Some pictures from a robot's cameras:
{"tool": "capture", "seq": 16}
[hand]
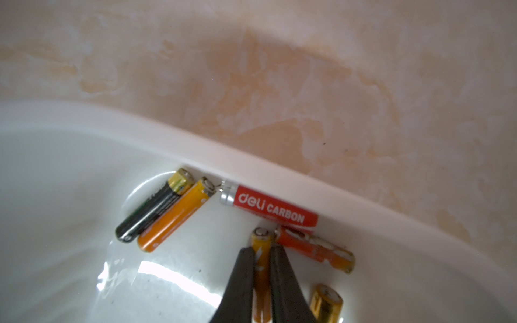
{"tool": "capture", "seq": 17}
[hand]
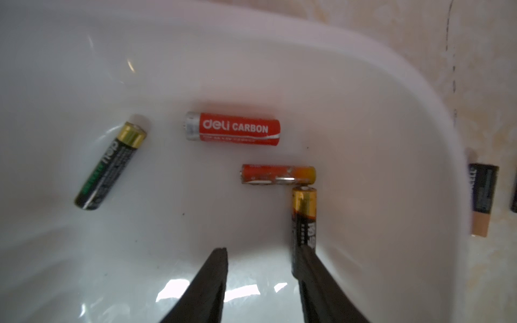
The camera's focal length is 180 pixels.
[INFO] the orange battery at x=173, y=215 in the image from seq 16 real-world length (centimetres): 4
